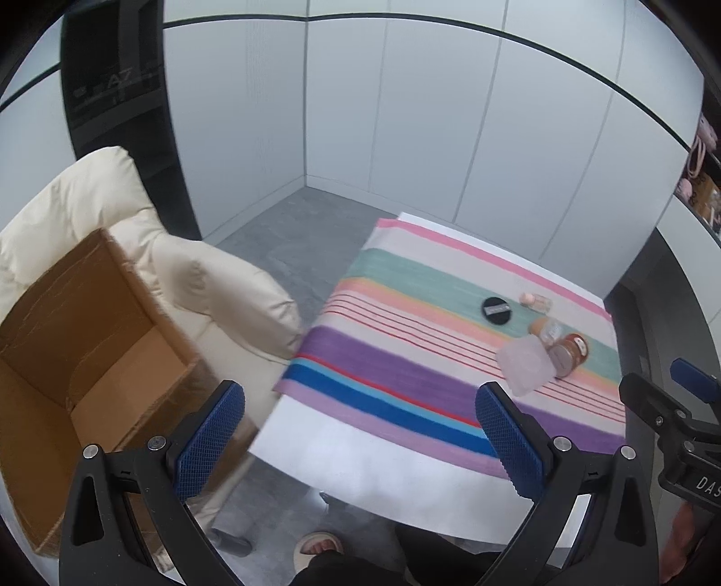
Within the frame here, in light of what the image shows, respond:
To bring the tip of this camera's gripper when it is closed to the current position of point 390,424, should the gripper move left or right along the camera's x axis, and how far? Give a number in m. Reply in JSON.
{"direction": "right", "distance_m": 0.038}

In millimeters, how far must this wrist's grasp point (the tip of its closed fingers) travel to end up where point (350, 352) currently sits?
230

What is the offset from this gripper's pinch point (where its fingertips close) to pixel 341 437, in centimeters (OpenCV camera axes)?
(-1.9, 11.5, 15.8)

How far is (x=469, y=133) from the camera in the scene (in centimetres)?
91.3

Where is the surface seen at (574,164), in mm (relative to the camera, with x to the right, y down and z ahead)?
(856, -556, 735)

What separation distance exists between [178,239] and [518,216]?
124.5cm

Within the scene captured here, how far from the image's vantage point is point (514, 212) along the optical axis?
3.413 ft

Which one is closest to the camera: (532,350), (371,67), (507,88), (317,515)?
(532,350)

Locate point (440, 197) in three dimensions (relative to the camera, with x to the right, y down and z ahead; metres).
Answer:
(0.391, -0.506, 1.197)

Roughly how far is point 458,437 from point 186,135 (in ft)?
3.855

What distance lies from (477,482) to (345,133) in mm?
1435

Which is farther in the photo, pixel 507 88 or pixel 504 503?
pixel 507 88

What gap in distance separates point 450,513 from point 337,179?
1.520 m

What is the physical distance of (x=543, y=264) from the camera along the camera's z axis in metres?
1.111

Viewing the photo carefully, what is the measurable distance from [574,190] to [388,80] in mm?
911

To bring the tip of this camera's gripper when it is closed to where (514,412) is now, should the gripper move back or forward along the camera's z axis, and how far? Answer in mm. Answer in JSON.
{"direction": "back", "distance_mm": 50}

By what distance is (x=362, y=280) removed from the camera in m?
0.441

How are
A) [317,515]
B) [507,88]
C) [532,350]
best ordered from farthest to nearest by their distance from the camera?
1. [507,88]
2. [317,515]
3. [532,350]

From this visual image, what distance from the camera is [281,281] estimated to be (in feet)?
3.450

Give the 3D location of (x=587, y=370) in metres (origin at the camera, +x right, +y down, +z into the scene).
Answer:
(0.405, 0.115, 0.354)

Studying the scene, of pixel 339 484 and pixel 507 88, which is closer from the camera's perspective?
pixel 339 484

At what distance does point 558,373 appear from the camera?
335 mm

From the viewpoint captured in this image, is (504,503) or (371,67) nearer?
(504,503)

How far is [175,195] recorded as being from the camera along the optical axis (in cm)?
83.7

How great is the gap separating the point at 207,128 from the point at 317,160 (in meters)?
0.707

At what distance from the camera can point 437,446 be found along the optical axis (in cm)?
28.5

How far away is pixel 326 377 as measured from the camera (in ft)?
1.093
